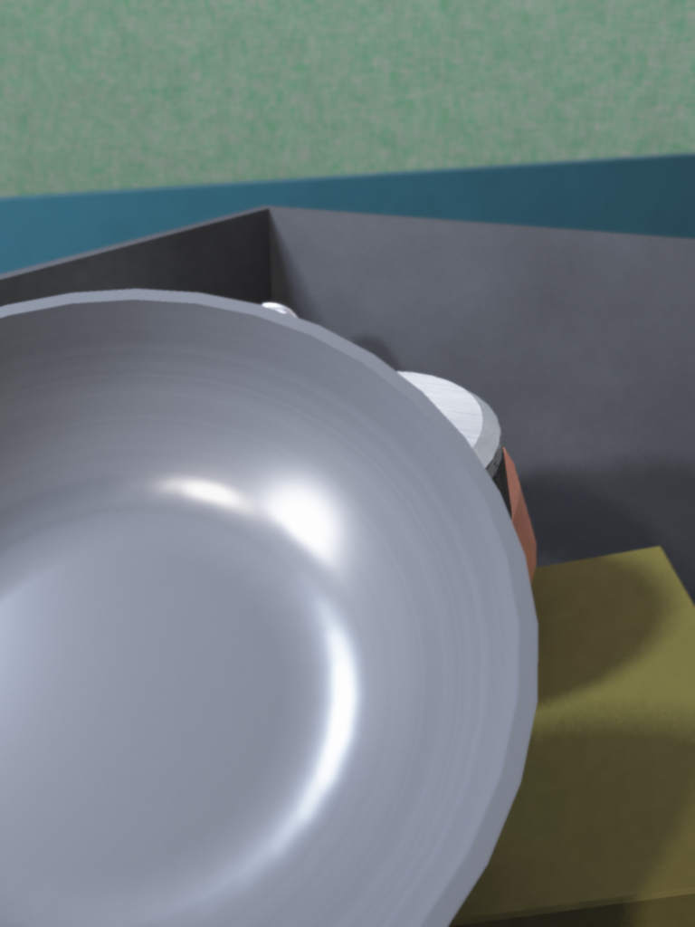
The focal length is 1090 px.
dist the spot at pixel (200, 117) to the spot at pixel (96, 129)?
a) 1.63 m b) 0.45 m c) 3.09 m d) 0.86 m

b

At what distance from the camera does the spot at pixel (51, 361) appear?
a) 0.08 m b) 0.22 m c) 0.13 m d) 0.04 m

b

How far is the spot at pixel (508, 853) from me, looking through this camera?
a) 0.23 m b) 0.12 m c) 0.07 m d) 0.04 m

a

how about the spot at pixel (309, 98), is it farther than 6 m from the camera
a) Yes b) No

b

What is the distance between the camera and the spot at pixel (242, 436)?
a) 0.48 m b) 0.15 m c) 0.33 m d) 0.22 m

d

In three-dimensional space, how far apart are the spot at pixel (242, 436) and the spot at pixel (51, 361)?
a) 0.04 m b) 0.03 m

a

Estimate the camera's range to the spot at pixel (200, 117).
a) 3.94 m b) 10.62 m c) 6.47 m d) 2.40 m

a

